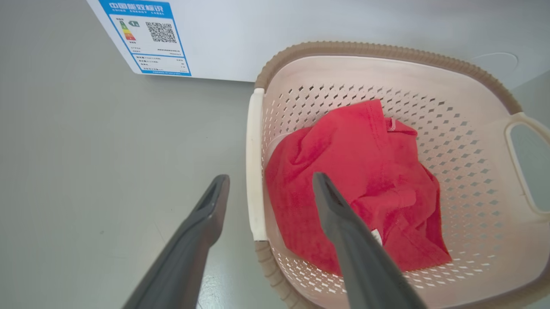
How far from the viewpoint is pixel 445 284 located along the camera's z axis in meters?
0.212

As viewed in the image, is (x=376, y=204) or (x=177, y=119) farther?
(x=177, y=119)

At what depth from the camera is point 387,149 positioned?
0.897 feet

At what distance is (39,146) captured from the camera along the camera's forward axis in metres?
0.298

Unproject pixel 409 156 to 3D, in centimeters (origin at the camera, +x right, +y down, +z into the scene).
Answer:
(18.6, -1.0, 29.5)

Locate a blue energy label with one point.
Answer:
[148, 36]

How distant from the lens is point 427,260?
0.817 ft

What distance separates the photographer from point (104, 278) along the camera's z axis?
0.260 metres

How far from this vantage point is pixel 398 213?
0.262 meters

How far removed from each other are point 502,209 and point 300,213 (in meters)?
0.230

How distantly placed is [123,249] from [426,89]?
44.1cm

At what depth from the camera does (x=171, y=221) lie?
294 millimetres

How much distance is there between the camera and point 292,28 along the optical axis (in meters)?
0.253

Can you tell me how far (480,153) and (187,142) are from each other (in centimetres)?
39.9

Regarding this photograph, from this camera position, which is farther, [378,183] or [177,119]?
[177,119]

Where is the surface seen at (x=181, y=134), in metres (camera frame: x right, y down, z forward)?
(-0.150, -0.044, 0.333)

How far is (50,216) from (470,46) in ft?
1.972
